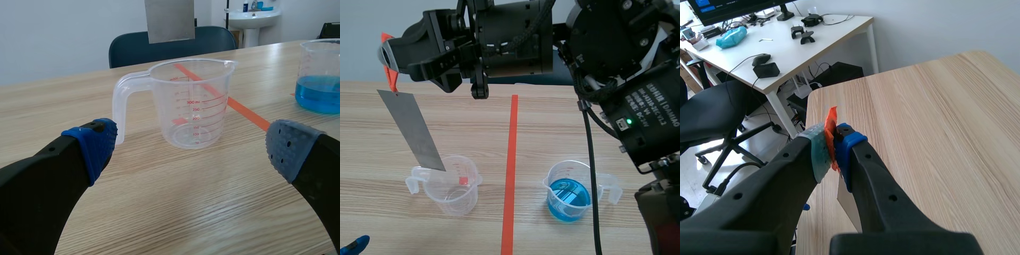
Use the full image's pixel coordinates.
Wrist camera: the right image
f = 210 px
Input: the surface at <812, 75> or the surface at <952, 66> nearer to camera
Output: The surface at <952, 66>
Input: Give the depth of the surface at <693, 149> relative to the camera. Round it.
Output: 182 centimetres
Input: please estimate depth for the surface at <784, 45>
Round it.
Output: 107 centimetres
